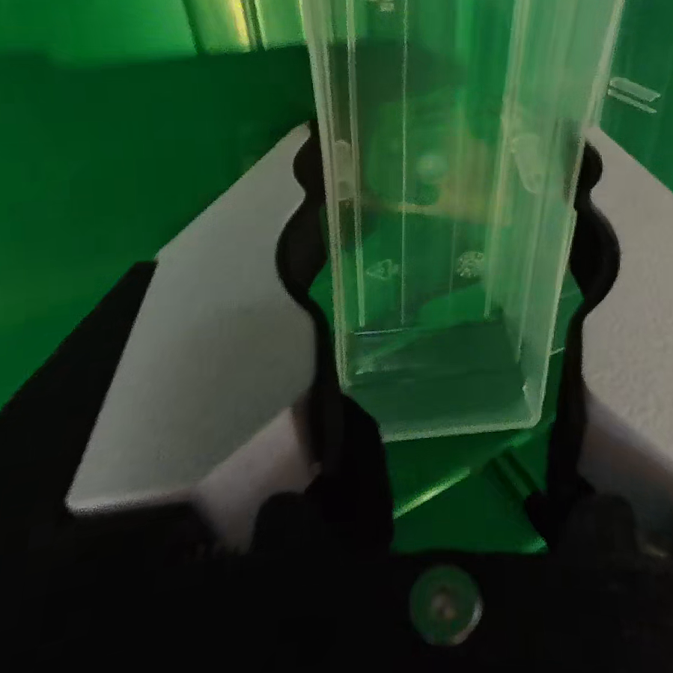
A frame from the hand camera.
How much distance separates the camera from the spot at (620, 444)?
6.7 centimetres
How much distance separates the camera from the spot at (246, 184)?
11.0 centimetres
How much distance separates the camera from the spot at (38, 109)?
12.5 centimetres
